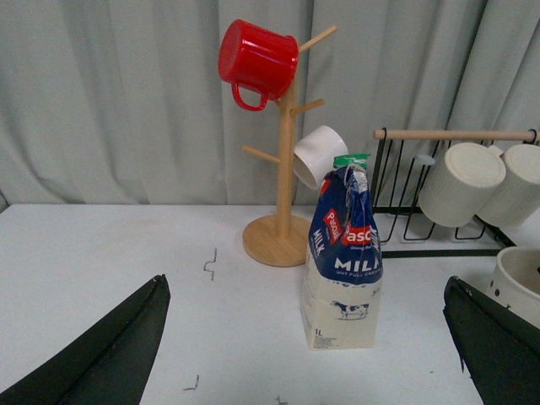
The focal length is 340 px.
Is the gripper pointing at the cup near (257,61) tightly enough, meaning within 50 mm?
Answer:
yes
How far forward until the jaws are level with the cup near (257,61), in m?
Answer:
0.312
